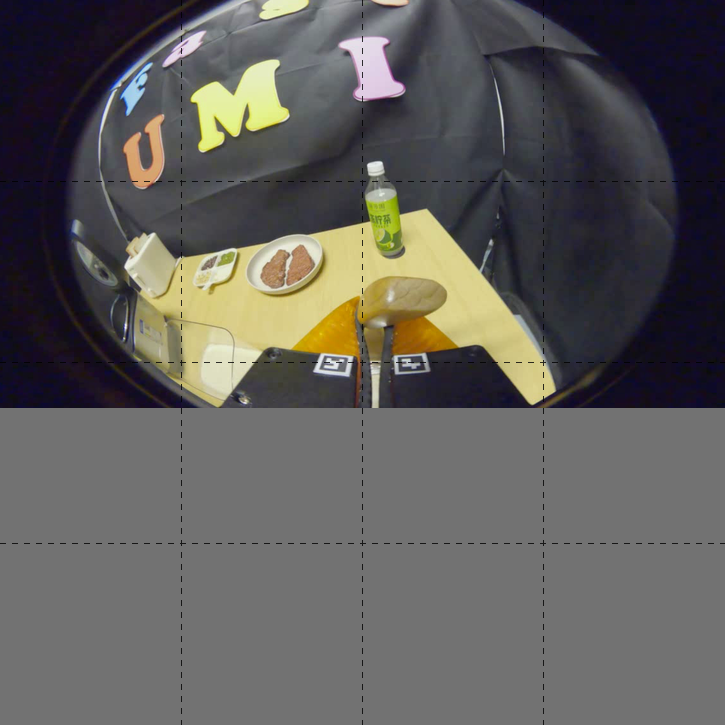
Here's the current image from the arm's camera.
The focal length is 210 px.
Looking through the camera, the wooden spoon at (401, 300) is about 7.7 centimetres away.
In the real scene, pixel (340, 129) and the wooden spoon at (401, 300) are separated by 62.5 centimetres, point to point.
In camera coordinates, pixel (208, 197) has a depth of 61.1 centimetres.
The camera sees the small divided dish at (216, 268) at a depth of 47.1 centimetres.
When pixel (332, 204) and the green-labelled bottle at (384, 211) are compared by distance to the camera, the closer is the green-labelled bottle at (384, 211).
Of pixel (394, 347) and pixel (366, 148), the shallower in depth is pixel (394, 347).
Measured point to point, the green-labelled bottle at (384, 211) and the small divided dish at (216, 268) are 52.8 centimetres apart.
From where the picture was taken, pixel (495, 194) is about 69.0 centimetres away.
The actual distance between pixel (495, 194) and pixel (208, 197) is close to 110.2 centimetres.
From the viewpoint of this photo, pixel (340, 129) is 61.1 centimetres away.
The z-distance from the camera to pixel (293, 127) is 59.5 centimetres.
